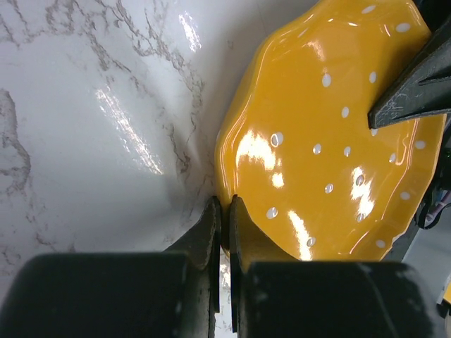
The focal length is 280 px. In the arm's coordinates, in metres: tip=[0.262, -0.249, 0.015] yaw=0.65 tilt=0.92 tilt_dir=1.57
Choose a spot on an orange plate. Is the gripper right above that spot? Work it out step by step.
Orange plate: pixel (332, 186)
Going straight down, the gripper lands at: (216, 200)
Error right in the image ≈ 0.088 m
Error up in the image ≈ -0.003 m
Image right, in the arm's axes = (cos(yaw), sin(yaw)) = (cos(0.65), sin(0.65)) = (0.796, 0.605)
Image up, in the arm's axes = (-sin(yaw), cos(yaw)) = (-0.605, 0.796)
Move = error right · image right + error up · image up = 0.088 · (0.796, 0.605) + (-0.003) · (-0.605, 0.796) = (0.072, 0.051) m
New position = tip + move = (0.262, -0.249) + (0.072, 0.051) = (0.334, -0.198) m
Distance to move = √(0.072² + 0.051²) = 0.088 m
Lined up (within 0.02 m)? 0.088 ≥ 0.02, so no
